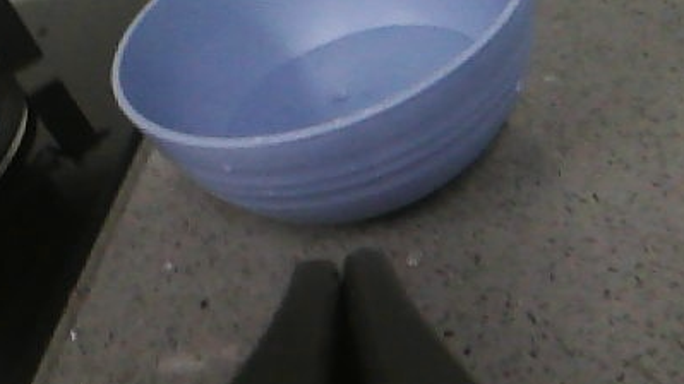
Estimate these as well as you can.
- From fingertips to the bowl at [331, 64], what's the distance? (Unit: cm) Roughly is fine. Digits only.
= 24
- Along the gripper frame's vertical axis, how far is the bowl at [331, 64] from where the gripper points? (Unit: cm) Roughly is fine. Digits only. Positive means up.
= -4
